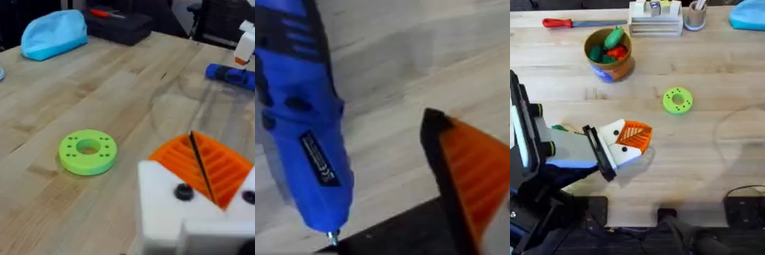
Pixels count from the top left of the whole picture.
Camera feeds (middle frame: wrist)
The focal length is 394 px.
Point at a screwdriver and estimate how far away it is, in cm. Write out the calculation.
Pixel: (291, 90)
Edges: (262, 103), (333, 84)
Size in pixels = √((333 - 262)² + (103 - 84)²) = 73 px
True size ≈ 4.6 cm
Depth = focal length × true size / size in pixels = 394 × 4.6 / 73 = 24.8 cm
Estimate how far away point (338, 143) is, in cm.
26.3
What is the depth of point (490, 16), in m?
0.311
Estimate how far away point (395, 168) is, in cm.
34.0
